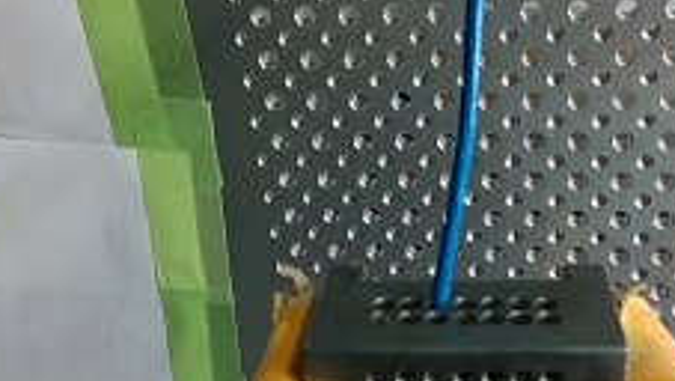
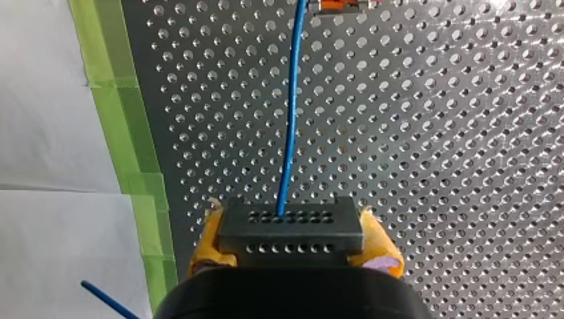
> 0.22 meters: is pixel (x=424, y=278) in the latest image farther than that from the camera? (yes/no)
Yes.
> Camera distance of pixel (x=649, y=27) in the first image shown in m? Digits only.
0.370
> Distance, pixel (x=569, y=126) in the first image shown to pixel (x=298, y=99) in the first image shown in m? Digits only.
0.125
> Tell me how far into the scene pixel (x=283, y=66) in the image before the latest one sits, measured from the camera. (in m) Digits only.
0.415
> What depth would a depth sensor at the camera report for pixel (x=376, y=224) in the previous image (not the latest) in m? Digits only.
0.442
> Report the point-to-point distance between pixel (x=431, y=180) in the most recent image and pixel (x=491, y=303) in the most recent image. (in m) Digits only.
0.176
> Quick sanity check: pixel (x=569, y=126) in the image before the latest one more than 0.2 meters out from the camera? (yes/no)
Yes.
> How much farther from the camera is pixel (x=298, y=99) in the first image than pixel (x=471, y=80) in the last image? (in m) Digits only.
0.062
